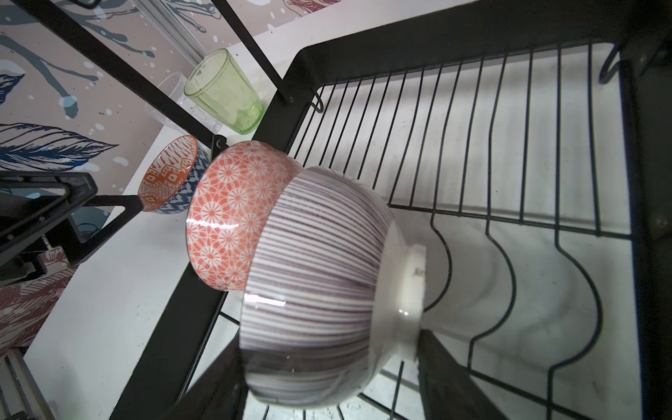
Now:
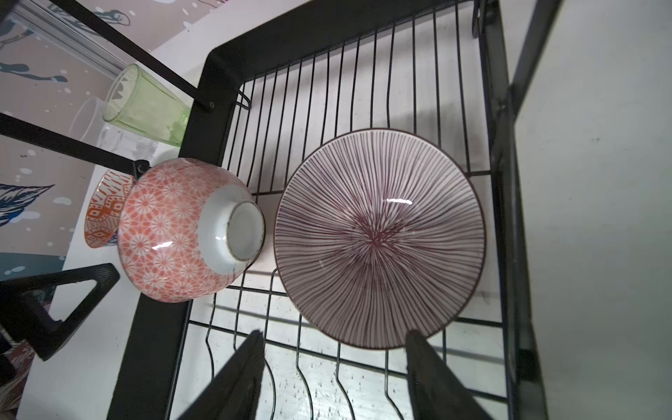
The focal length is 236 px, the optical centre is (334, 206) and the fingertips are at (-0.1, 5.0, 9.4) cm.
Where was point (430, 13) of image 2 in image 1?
[553, 48]
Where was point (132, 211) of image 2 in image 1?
[214, 177]
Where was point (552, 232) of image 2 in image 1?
out of view
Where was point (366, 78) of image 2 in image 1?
[465, 103]
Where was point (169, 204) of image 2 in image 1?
[252, 180]
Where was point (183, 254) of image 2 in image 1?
[249, 237]
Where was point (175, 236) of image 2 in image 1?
[248, 215]
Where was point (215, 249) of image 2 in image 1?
[275, 242]
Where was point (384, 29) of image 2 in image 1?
[492, 58]
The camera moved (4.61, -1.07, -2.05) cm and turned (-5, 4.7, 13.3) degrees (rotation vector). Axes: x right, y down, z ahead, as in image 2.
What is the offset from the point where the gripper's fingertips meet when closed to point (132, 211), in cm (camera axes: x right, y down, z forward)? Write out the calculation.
Match in image 1: (214, 177)
Lens distortion: small
Corrected for the turn = (214, 177) rotated by (5, -4.7, -13.3) degrees = (181, 187)
Parallax in x = 181 - 132 = 49 px
Pixels from centre = 181 - 334 = -153 px
Depth = (focal length * move right - pixels from centre * move ahead) / parallax = (236 * 4.61 - (-153) * (-2.05)) / 49 = (1087.96 - 313.65) / 49 = 774.31 / 49 = 15.8 cm
Right of the camera = (x - centre x) * depth / focal length = (132 - 334) * 15.8 / 236 = -13.5 cm
Down from the camera = (y - centre y) * depth / focal length = (211 - 206) * 15.8 / 236 = 0.3 cm
From the fingertips = (right, down, depth) - fingertips = (-13.5, 0.3, 15.8) - (-0.1, 5.0, 9.4) = (-13.4, -4.7, 6.4) cm
Is that point where the fingertips would close? no
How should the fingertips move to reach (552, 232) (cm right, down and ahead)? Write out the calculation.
Match in image 1: out of view, so can't triangulate
Estimated depth ≈ 15.4 cm
Right of the camera = (x - centre x) * depth / focal length = (552 - 334) * 15.4 / 236 = 14.2 cm
Down from the camera = (y - centre y) * depth / focal length = (232 - 206) * 15.4 / 236 = 1.7 cm
From the fingertips = (right, down, depth) - fingertips = (14.2, 1.7, 15.4) - (-0.1, 5.0, 9.4) = (14.3, -3.3, 6.0) cm
Is that point where the fingertips would close? no
